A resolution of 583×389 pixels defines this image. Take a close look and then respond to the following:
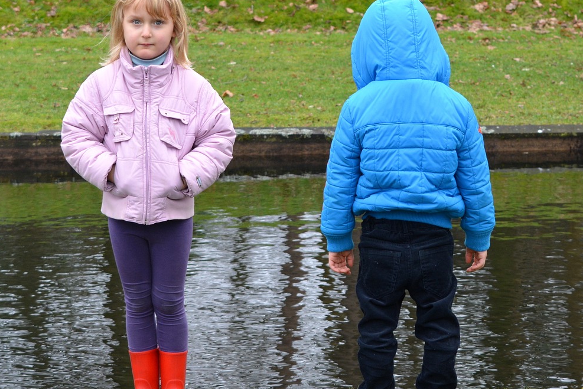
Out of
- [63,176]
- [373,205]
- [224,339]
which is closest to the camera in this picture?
[373,205]

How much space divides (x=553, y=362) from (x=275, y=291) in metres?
3.18

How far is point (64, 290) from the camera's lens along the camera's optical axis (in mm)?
12846

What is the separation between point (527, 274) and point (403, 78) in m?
6.41

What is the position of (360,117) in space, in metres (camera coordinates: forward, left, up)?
(7.06, -0.26, 0.30)

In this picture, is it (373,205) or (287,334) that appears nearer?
(373,205)

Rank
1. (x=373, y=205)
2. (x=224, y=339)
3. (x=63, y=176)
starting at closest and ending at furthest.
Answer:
(x=373, y=205)
(x=224, y=339)
(x=63, y=176)

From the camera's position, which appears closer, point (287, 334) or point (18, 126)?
point (287, 334)

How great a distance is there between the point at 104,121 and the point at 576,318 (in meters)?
4.53

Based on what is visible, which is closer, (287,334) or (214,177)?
(214,177)

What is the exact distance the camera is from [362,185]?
7.09m

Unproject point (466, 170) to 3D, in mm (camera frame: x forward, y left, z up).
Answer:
(7127, -676, 94)

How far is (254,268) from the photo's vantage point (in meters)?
13.9

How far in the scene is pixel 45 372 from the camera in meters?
9.81

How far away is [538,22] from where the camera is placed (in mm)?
37368

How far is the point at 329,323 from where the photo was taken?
37.2 feet

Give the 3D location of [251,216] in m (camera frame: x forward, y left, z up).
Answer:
(17.20, 0.37, -0.21)

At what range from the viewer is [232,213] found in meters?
17.5

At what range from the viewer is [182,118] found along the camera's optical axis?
7731mm

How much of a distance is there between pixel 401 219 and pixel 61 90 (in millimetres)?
21399

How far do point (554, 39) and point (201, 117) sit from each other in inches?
1068

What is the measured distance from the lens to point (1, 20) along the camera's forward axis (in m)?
37.0

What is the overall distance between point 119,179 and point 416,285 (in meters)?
1.36
